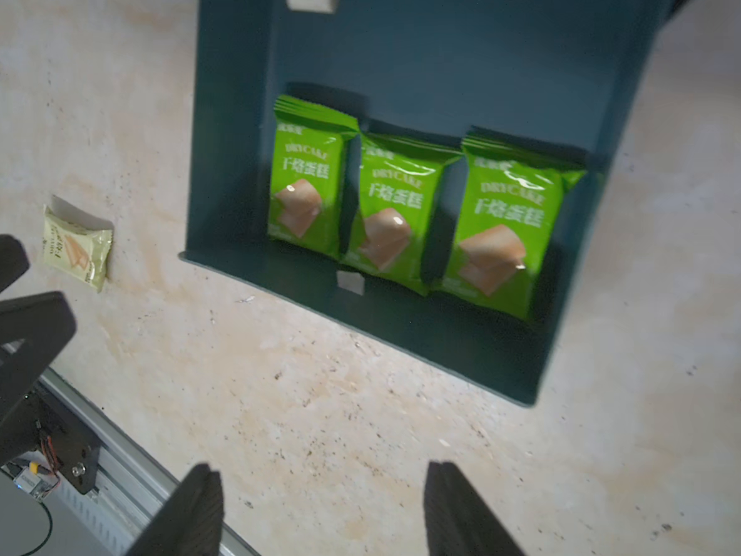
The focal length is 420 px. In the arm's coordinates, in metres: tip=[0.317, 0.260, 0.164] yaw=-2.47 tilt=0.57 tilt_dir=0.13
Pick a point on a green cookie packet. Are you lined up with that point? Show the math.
Green cookie packet: pixel (519, 183)
Spot straight below the gripper: (465, 291)
Error right in the picture ≈ 0.020 m
Error up in the picture ≈ 0.051 m
Picture right, in the arm's axes = (cos(yaw), sin(yaw)) = (cos(-2.47), sin(-2.47)) = (-0.783, -0.622)
Picture up, in the arm's axes = (-sin(yaw), cos(yaw)) = (0.622, -0.783)
Move = error right × picture right + error up × picture up = 0.020 × (-0.783, -0.622) + 0.051 × (0.622, -0.783) = (0.016, -0.052) m
Target = tip + move = (0.317, 0.260) + (0.016, -0.052) = (0.333, 0.208) m
Length of the move = √(0.016² + (-0.052)²) = 0.054 m
Lined up (within 0.02 m)? 0.054 ≥ 0.02, so no
